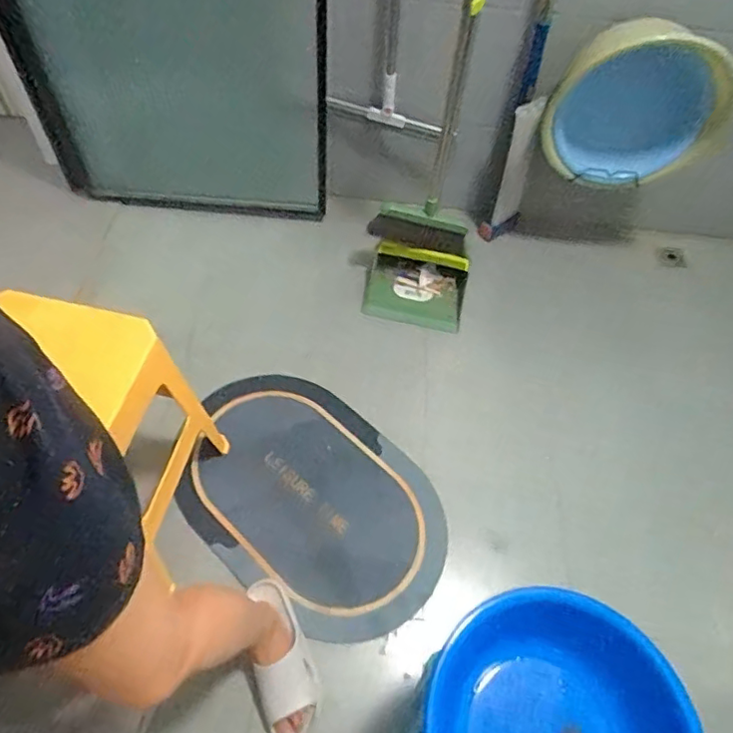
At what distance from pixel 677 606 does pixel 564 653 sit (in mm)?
560

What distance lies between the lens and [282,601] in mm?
1063

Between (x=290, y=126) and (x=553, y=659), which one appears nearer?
(x=553, y=659)

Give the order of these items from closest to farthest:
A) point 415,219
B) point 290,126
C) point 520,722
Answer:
point 520,722 → point 415,219 → point 290,126

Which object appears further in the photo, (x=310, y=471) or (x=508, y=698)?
(x=310, y=471)

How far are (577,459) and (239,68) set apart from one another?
4.364 ft

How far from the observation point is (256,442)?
1243mm

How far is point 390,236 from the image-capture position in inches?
56.60

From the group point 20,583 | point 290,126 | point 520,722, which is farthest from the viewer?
point 290,126

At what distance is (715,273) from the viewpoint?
163.4cm

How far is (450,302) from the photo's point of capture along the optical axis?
1.47 m

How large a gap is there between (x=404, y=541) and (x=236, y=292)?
0.84 m

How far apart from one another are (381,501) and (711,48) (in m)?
1.12

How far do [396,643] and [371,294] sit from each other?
0.84 metres

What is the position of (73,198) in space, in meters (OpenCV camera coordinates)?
(-0.779, -0.446, 1.521)

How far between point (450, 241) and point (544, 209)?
333 mm

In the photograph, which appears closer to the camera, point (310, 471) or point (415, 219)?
point (310, 471)

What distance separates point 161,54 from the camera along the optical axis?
1594mm

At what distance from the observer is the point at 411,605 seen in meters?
1.08

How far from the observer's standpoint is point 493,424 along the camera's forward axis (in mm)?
1458

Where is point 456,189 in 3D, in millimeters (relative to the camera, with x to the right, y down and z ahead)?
(249, -491, 1579)

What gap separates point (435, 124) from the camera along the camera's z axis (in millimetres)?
1502

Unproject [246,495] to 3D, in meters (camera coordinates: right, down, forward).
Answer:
(-0.246, 0.264, 1.190)
